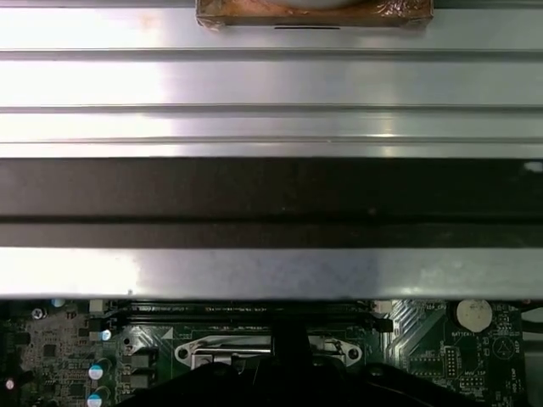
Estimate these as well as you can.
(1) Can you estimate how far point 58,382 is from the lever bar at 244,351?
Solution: 0.105 m
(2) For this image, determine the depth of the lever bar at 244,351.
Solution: 0.182 m
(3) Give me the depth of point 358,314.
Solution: 0.183 m
